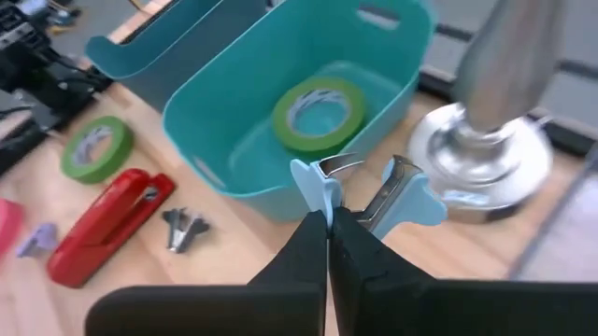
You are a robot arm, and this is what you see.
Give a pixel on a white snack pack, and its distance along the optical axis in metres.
no white snack pack in this image

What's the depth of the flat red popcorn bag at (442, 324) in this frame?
no flat red popcorn bag visible

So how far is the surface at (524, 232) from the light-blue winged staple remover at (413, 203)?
around 0.233 metres

